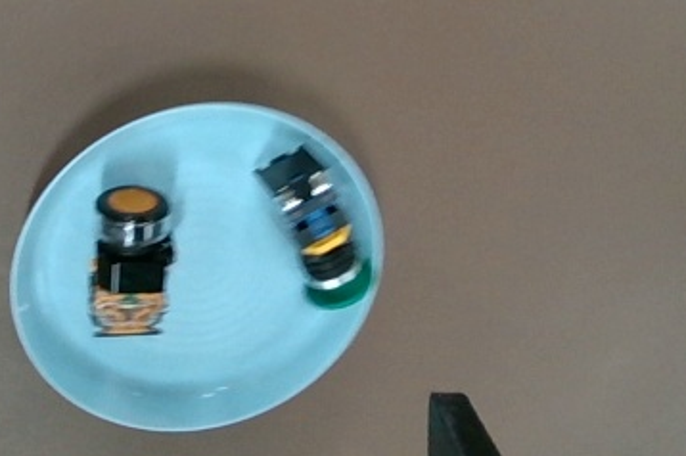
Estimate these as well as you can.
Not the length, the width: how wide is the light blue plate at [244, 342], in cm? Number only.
18.2

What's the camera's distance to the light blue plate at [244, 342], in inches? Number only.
16.1

